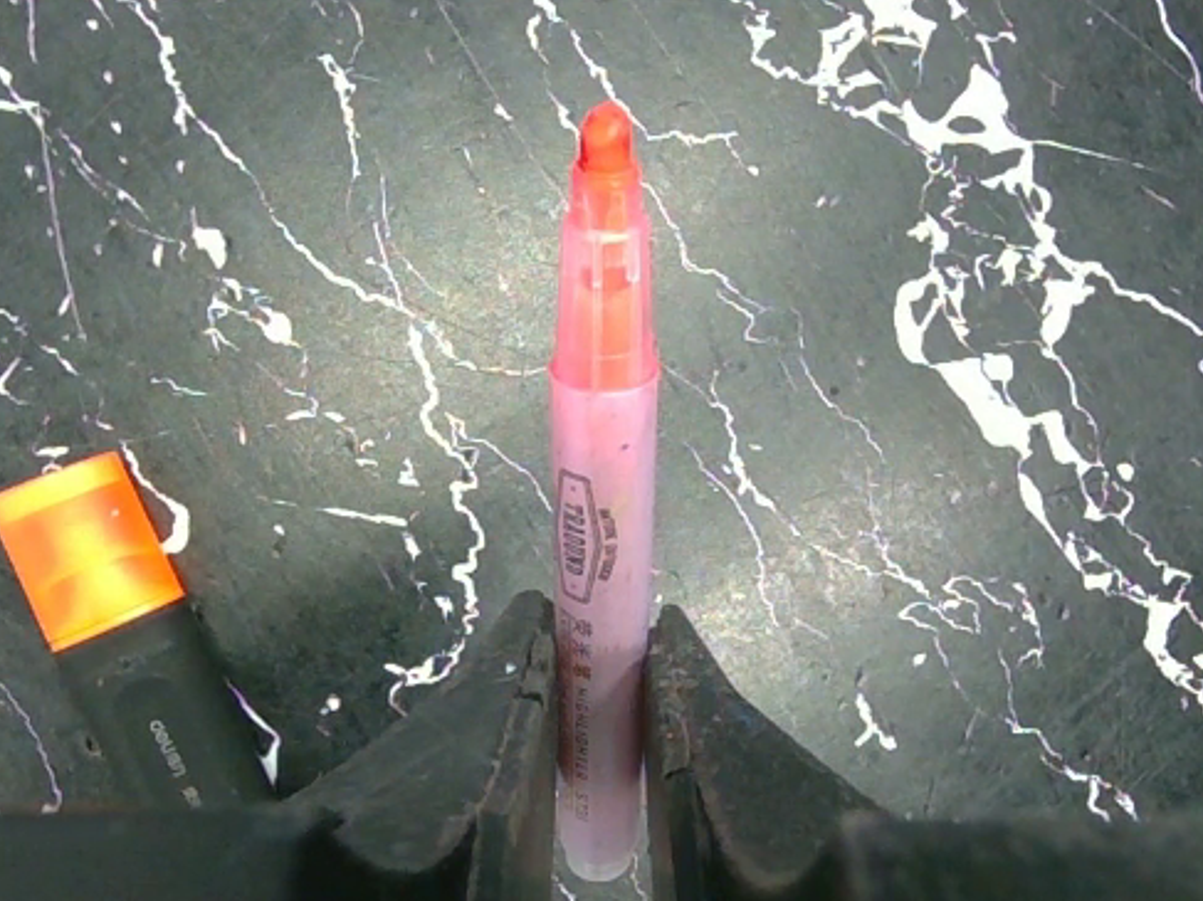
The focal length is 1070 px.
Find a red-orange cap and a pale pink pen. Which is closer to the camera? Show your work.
Red-orange cap: pixel (95, 573), depth ≈ 20.8 cm
Pale pink pen: pixel (603, 356), depth ≈ 10.2 cm
Depths: 10.2 < 20.8
Closer: pale pink pen
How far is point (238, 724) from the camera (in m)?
0.221
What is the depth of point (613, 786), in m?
0.133
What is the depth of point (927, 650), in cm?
25.7
